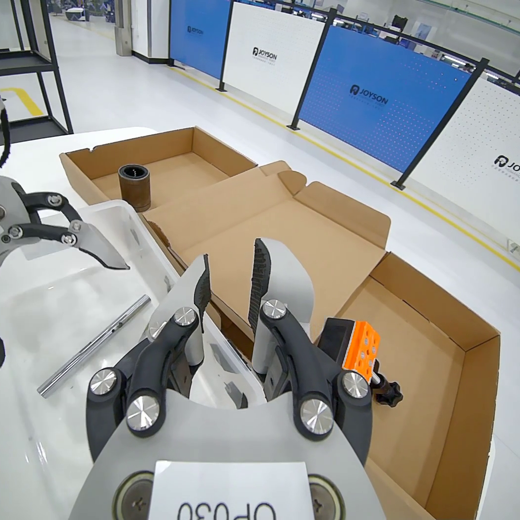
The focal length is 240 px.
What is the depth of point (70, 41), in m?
3.68
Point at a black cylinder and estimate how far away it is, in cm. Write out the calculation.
Pixel: (133, 176)
Endpoints: (120, 189), (150, 186)
Span in the image = √((150 - 120)² + (189 - 186)²) = 30 px
Real span ≈ 4.9 cm
Depth = focal length × real span / span in the image = 240 × 4.9 / 30 = 39.2 cm
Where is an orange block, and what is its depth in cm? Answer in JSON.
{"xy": [361, 354], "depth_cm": 24.2}
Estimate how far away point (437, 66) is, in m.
1.69
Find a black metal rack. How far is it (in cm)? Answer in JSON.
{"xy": [42, 125], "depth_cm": 132.0}
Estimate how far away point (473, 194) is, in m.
1.87
